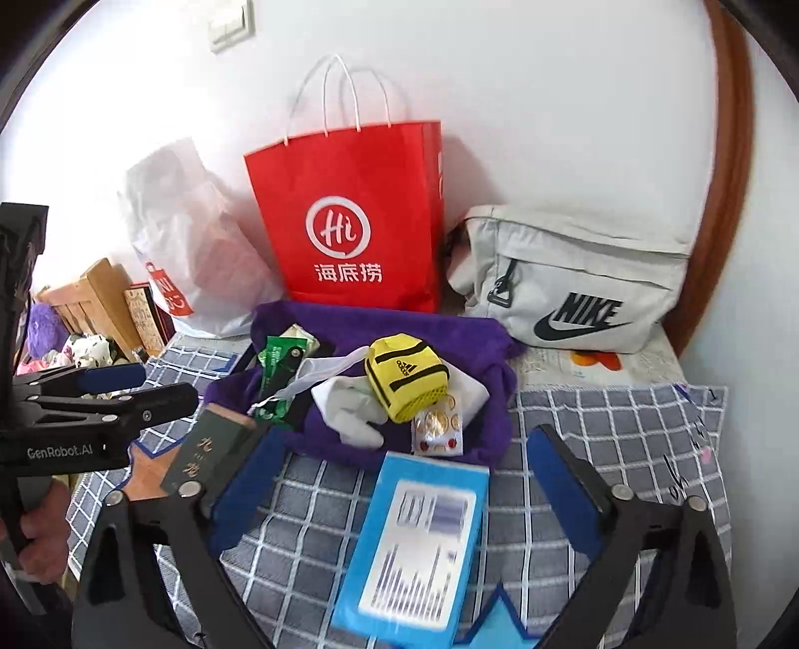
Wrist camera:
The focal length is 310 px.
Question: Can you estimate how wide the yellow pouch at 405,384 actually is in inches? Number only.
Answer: 3.0

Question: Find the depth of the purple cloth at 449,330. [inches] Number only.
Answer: 15.8

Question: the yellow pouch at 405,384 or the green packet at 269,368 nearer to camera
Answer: yellow pouch

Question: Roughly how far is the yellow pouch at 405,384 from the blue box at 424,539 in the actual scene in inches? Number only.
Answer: 5.6

